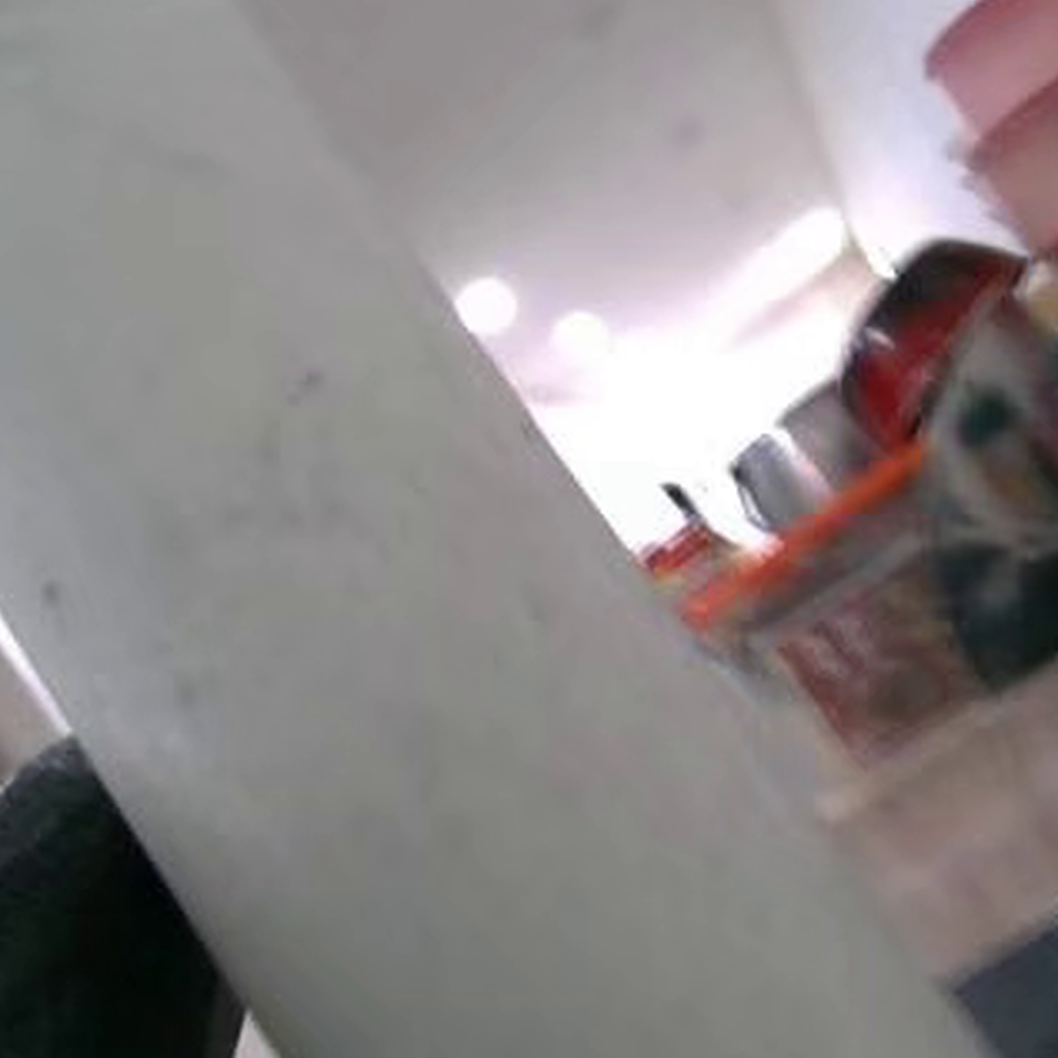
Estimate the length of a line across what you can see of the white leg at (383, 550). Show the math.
Physical size ≈ 2.9 cm
Edge pixels: (90, 753), (543, 440)
Apparent size = √((543 - 90)² + (753 - 440)²) = 551 px
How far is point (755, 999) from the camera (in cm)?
6.4
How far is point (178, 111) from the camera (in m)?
0.069
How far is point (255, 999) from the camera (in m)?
0.071
